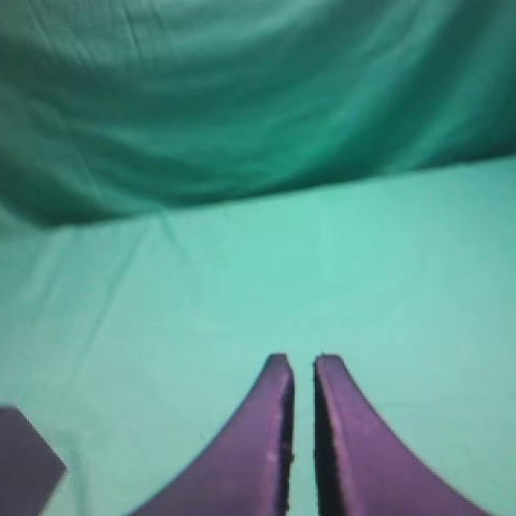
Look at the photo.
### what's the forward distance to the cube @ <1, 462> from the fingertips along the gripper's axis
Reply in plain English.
In the gripper's forward direction, the gap from the tips to the cube @ <1, 462> measures 163 mm.

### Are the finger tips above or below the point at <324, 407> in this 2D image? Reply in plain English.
The finger tips appear above the point at <324, 407> in the 2D image.

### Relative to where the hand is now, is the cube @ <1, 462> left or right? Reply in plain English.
In the photo, the cube @ <1, 462> is found to the left of the gripper.

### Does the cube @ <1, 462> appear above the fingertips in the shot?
No.

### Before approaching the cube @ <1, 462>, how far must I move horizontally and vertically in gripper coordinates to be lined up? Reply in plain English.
Aligning the claw with the cube @ <1, 462> in the gripper frame takes 193 mm to the left and 206 mm down.

